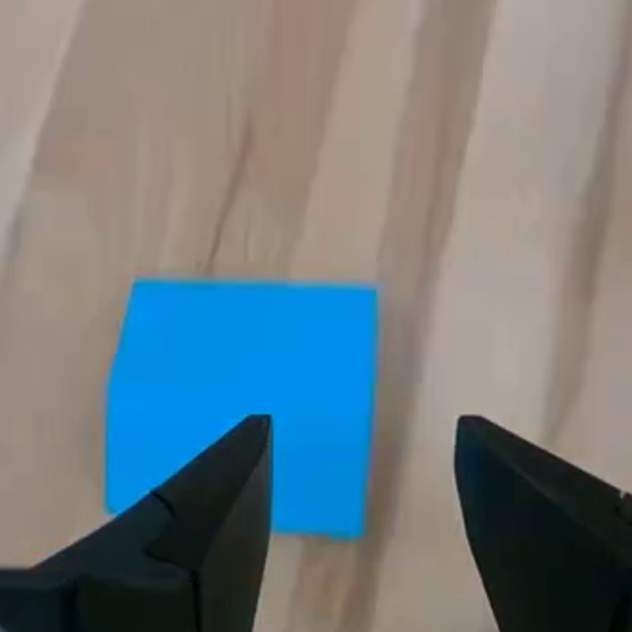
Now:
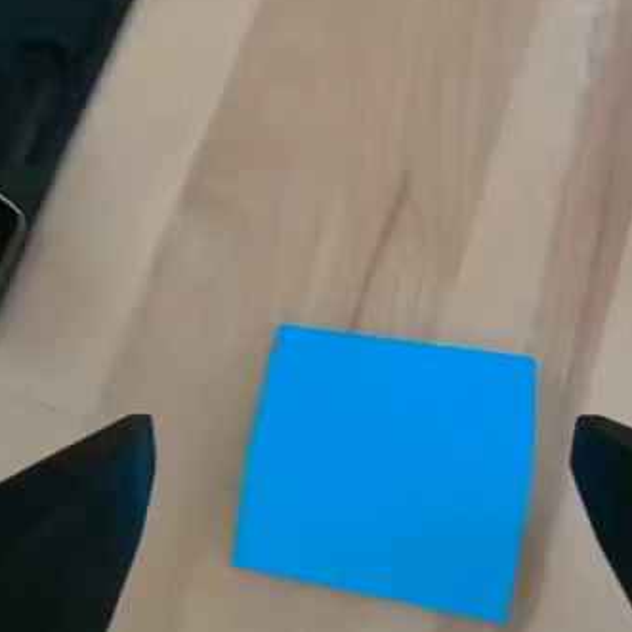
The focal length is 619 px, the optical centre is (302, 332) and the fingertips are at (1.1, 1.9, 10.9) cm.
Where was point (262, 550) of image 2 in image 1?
[126, 487]
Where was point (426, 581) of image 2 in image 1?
[283, 506]
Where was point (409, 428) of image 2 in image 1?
[258, 362]
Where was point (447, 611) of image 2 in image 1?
[311, 533]
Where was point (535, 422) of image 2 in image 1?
[379, 348]
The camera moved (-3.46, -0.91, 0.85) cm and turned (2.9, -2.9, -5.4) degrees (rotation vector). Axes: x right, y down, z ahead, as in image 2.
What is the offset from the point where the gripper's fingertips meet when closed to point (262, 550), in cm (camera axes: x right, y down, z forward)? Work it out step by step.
Same point in image 1: (126, 487)
Lens distortion: small
With the camera's turn undone = (126, 487) rotated by (-2.9, 2.9, 5.4) degrees = (142, 502)
Disparity in x = 142 − 262 = -120 px
Pixels from centre = 142 − 302 = -160 px
Depth = (focal length × move right − pixels from centre × move ahead) / disparity = (619 × (-3.46) − (-160) × 0.85) / (-120) = (-2141.74 − (-136)) / (-120) = -2005.74 / (-120) = 16.7 cm
Right of the camera = (x − centre x) × depth / focal length = (262 − 302) × 16.7 / 619 = -1.1 cm
Down from the camera = (y − centre y) × depth / focal length = (550 − 332) × 16.7 / 619 = 5.9 cm
From the fingertips = (right, down, depth) − fingertips = (-1.1, 5.9, 16.7) − (1.1, 1.9, 10.9) = (-2.2, 4.0, 5.8) cm
Between the fingers? no
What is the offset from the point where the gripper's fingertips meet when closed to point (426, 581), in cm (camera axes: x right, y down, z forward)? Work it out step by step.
Same point in image 1: (283, 506)
Lens distortion: small
With the camera's turn undone = (283, 506) rotated by (-2.9, 2.9, 5.4) degrees = (296, 539)
Disparity in x = 296 − 426 = -130 px
Pixels from centre = 296 − 302 = -6 px
Depth = (focal length × move right − pixels from centre × move ahead) / disparity = (619 × (-3.46) − (-6) × 0.85) / (-130) = (-2141.74 − (-5.1)) / (-130) = -2136.64 / (-130) = 16.4 cm
Right of the camera = (x − centre x) × depth / focal length = (426 − 302) × 16.4 / 619 = 3.3 cm
Down from the camera = (y − centre y) × depth / focal length = (581 − 332) × 16.4 / 619 = 6.6 cm
From the fingertips = (right, down, depth) − fingertips = (3.3, 6.6, 16.4) − (1.1, 1.9, 10.9) = (2.2, 4.7, 5.5) cm
Between the fingers? no
